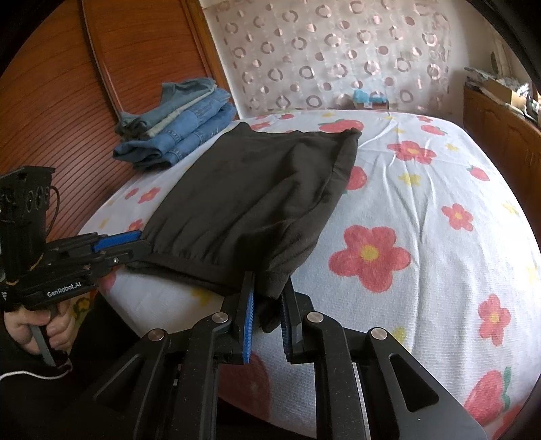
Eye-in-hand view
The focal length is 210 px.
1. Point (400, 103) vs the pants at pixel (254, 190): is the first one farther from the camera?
yep
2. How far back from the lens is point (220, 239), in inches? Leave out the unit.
6.6
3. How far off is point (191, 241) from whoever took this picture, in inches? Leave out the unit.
6.9
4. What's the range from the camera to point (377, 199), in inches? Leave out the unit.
6.4
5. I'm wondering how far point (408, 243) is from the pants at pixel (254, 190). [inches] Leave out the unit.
6.0
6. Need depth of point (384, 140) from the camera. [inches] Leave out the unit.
9.4
